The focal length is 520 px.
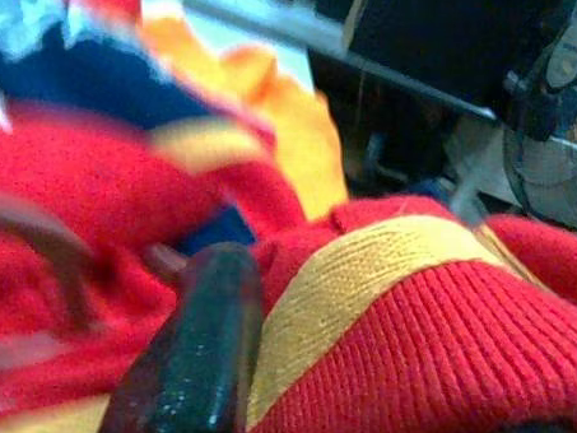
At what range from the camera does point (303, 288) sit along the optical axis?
84 mm

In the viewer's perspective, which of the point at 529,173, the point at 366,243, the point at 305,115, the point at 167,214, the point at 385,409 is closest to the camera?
the point at 385,409

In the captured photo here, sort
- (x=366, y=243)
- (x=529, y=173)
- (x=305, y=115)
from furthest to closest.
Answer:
(x=529, y=173), (x=305, y=115), (x=366, y=243)

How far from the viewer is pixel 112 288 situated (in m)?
0.165

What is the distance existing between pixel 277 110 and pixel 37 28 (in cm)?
25.9

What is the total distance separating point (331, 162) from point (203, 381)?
37.5cm

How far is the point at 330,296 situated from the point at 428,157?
0.997 metres

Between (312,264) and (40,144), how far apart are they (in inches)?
4.91

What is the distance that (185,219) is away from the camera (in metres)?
0.199

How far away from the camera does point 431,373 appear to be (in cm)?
5.7

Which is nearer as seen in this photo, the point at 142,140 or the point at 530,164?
the point at 142,140

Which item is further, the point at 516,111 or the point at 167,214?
the point at 516,111

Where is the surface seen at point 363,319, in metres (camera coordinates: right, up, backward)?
(0.010, -0.014, -0.071)

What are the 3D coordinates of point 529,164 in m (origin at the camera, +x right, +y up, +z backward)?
(0.349, 0.075, -0.753)

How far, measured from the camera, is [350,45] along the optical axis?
0.896 m

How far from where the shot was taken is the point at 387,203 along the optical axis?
0.098 meters

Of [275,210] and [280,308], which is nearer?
[280,308]

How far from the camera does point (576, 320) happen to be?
61 millimetres

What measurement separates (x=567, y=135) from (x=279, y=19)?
543 millimetres

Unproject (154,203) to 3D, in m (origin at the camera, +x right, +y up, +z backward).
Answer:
(-0.049, 0.005, -0.186)

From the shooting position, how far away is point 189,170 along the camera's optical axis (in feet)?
0.700

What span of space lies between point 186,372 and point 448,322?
0.104 ft

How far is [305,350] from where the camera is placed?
0.077 metres
